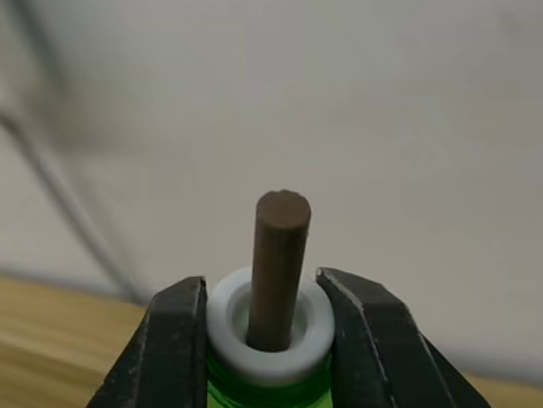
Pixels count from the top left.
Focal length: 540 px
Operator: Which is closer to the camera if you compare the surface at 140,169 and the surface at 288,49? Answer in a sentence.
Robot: It's the surface at 288,49.
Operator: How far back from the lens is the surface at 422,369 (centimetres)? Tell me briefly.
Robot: 6.9 centimetres from the camera.
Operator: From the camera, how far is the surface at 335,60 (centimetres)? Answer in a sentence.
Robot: That's 18.6 centimetres.
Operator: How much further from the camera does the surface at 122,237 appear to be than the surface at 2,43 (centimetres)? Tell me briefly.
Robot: Estimated 11.5 centimetres.
